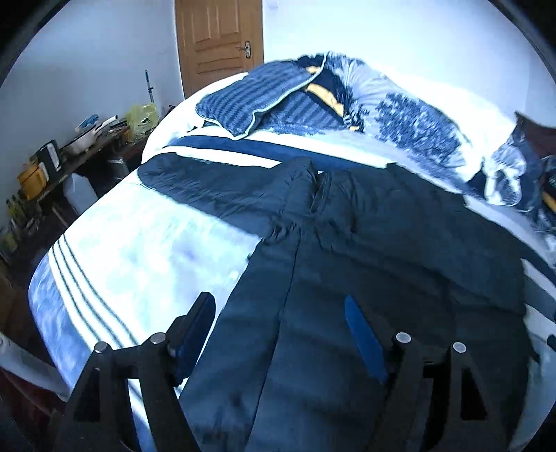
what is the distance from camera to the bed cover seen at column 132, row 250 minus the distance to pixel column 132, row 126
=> -77.1 cm
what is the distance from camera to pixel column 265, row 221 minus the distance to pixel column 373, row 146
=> -28.2 cm
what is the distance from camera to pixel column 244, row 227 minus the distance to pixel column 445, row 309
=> 13.5 cm
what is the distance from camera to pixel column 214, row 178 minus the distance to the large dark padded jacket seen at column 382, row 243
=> 15.4 cm
